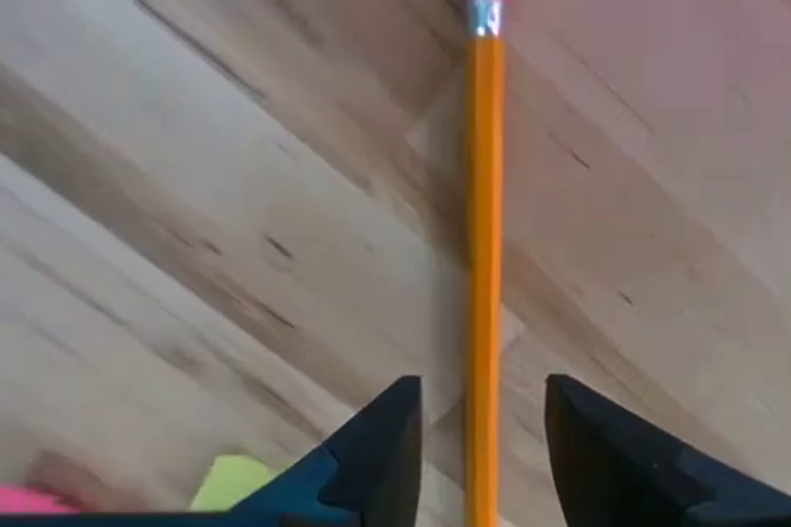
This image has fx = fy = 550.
Bucketing x into two bins where bin 0 is the left half, which does the yellow eraser fall in, column 0 or column 1? Answer: Column 0.
If this image is rotated 90 degrees clockwise, would the yellow eraser end up above or below the gripper? Answer: Above.
